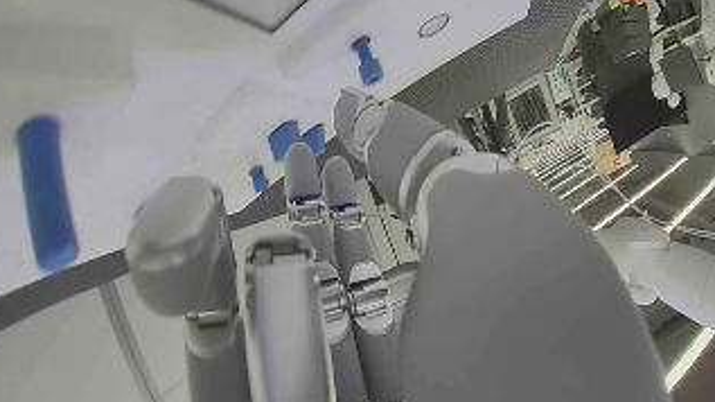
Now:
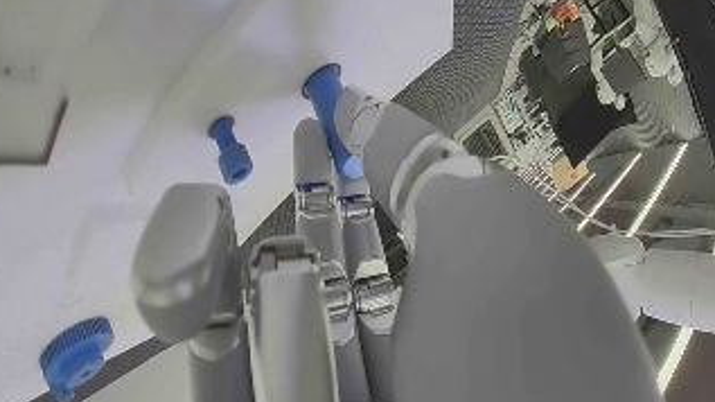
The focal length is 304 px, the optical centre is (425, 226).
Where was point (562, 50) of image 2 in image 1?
[622, 32]
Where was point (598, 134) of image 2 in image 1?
[647, 126]
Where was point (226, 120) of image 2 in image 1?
[365, 39]
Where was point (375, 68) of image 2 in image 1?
[468, 22]
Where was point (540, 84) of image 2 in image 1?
[595, 61]
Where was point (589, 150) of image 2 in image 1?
[635, 140]
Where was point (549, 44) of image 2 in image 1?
[610, 22]
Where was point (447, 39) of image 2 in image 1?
[524, 9]
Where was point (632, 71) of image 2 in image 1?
[691, 71]
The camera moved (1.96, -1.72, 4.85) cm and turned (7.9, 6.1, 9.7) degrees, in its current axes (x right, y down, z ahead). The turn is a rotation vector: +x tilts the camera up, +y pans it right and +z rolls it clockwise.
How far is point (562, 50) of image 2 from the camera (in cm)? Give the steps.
Match in image 1: (622, 32)
Lens distortion: too large to triangulate
Estimated depth: about 147.0 cm
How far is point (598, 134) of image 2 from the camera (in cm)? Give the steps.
Match in image 1: (647, 126)
Lens distortion: too large to triangulate
Estimated depth: about 253.5 cm
